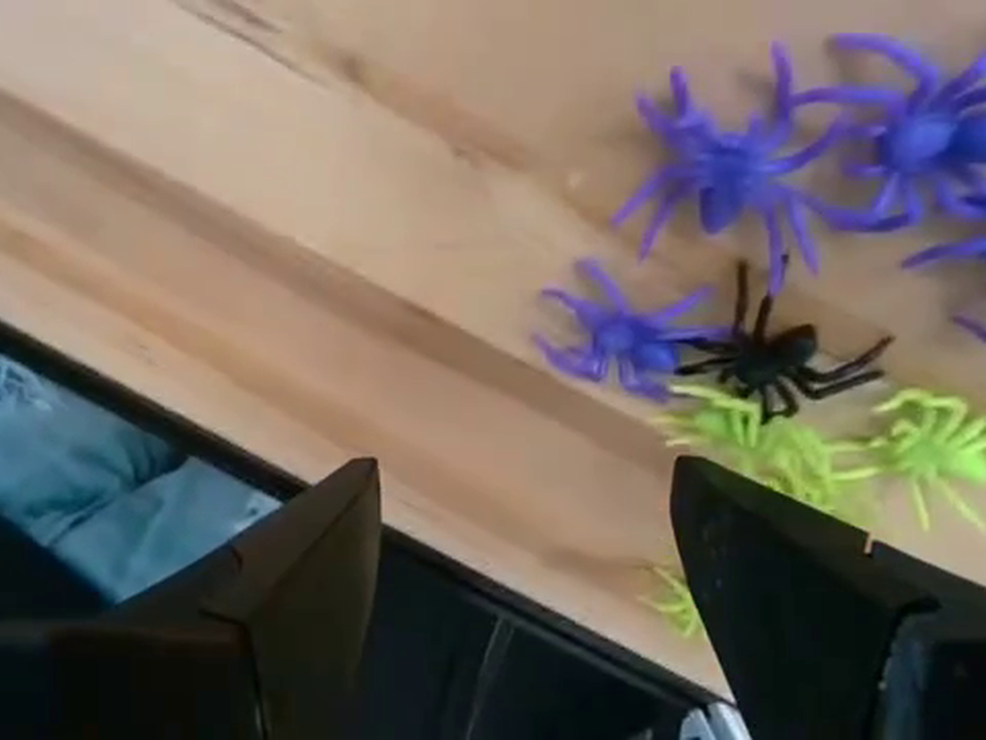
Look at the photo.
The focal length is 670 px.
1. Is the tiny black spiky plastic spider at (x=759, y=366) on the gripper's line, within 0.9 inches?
no
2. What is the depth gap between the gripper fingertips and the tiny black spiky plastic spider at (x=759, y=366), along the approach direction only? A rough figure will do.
about 1 centimetre
